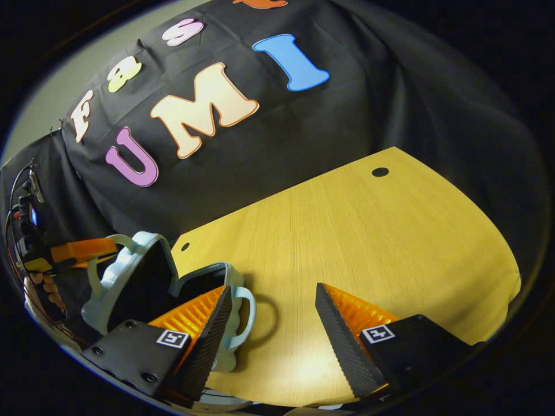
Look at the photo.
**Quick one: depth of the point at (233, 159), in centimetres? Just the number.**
63.5

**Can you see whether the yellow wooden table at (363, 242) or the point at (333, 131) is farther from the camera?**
point at (333, 131)

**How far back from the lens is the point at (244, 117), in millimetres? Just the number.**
541

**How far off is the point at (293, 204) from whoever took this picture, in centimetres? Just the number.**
61.1

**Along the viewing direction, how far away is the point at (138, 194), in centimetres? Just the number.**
70.0

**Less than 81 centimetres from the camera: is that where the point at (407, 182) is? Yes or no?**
yes

